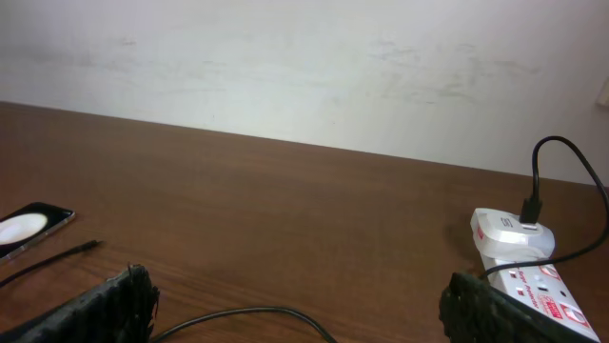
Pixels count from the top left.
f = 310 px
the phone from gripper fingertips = 44.2 cm.
